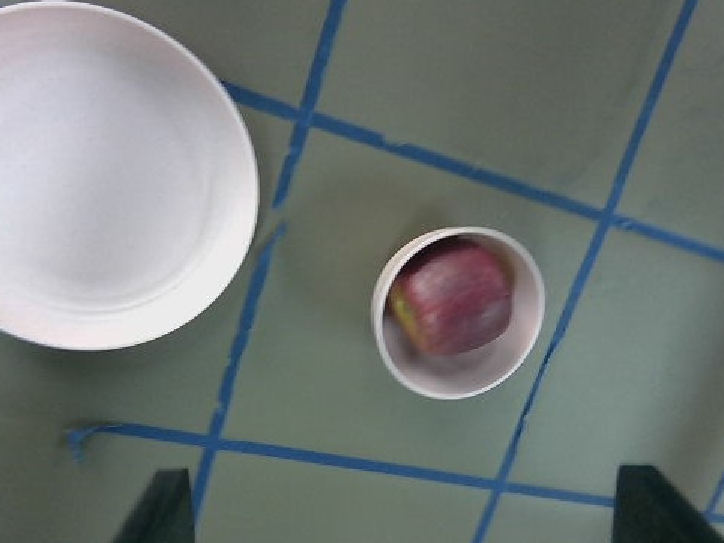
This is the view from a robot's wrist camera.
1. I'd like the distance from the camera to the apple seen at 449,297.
43.6 centimetres
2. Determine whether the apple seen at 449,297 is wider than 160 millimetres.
No
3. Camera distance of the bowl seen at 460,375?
48.8 centimetres
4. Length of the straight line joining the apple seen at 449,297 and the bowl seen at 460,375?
7.6 centimetres
